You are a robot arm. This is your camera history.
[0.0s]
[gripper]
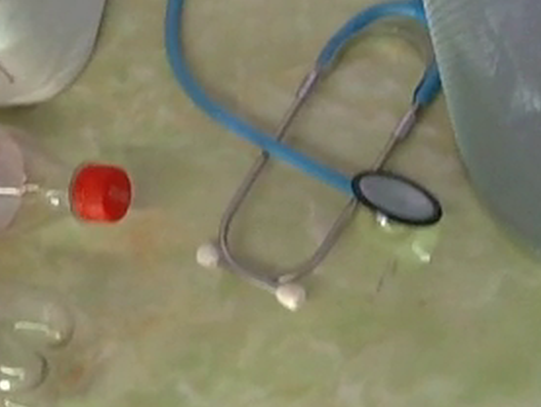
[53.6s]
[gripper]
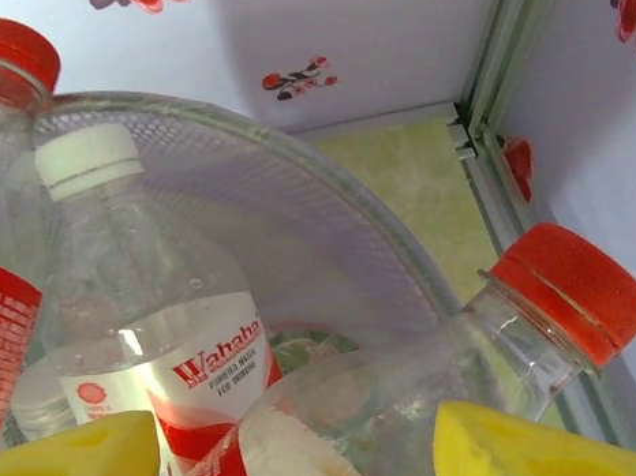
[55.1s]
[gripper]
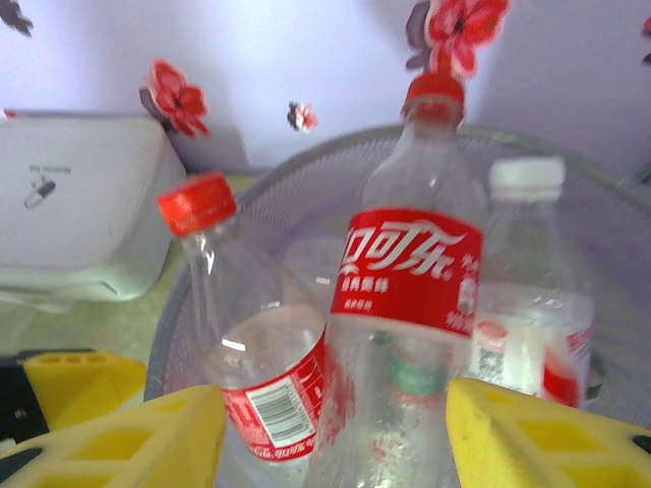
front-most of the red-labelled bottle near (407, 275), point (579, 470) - point (579, 470)
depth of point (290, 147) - 536 millimeters
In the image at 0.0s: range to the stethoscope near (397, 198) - 362 millimeters
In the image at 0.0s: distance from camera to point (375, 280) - 366 millimeters
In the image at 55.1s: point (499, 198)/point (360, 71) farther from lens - point (360, 71)
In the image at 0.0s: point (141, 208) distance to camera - 420 millimeters
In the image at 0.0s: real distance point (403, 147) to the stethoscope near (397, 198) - 43 millimeters
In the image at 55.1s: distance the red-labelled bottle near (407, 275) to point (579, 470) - 94 millimeters
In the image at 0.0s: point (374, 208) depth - 351 millimeters
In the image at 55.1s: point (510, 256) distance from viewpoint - 187 millimeters
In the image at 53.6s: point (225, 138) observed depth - 184 millimeters
